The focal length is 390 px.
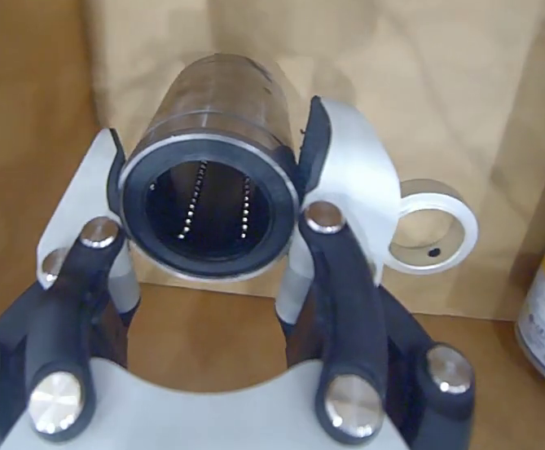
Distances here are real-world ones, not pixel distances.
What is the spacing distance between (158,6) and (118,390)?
157 mm

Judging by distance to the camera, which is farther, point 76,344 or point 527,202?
point 527,202

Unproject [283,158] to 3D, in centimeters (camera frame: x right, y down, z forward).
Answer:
(0.2, -1.7, 10.1)

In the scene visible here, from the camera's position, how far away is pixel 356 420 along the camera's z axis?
0.064 metres

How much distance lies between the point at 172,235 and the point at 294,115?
0.335 ft

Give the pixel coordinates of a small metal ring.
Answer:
[435, 231]

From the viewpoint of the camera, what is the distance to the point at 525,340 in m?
0.213

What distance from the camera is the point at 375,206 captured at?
0.094 m

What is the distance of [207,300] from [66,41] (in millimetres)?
170

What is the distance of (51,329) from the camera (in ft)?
0.225

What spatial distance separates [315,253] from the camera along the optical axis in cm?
8.5

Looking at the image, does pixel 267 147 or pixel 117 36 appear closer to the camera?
pixel 267 147

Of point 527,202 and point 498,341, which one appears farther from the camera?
point 498,341

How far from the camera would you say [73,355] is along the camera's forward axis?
0.066m

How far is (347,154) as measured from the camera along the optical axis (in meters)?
0.093

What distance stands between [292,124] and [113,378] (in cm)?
14.7

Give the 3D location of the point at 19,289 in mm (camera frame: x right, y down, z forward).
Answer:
(-104, 28, 153)

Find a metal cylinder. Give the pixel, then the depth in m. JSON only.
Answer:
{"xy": [208, 201], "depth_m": 0.119}

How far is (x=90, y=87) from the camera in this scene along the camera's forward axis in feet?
0.583
